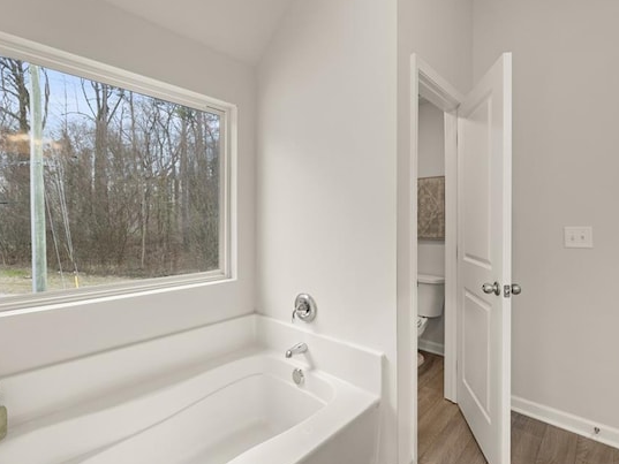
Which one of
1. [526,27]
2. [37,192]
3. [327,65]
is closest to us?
[37,192]

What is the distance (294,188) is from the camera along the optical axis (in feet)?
5.98

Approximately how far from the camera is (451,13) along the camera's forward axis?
190cm

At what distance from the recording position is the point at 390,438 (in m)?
1.48

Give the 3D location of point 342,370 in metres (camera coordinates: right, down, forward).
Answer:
(0.17, 0.68, 1.59)

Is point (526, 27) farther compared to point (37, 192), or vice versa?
point (526, 27)

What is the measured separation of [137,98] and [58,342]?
47.2 inches

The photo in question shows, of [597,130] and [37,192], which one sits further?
[597,130]

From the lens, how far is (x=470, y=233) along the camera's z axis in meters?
1.86

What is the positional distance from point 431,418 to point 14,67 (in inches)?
108

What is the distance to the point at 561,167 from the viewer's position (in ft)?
6.14

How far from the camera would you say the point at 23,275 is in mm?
1364

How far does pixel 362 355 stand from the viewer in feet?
4.96

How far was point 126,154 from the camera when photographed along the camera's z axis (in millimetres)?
1646

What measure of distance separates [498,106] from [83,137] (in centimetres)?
191

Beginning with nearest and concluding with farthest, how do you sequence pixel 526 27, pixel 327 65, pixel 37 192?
pixel 37 192 < pixel 327 65 < pixel 526 27

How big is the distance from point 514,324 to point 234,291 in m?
1.80

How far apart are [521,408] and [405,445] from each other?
1065 millimetres

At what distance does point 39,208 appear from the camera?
4.56 feet

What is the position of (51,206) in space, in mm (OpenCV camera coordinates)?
(-1105, -109, 1419)

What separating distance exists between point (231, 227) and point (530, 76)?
6.85ft

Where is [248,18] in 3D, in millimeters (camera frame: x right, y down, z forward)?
(-336, -1182, 1789)
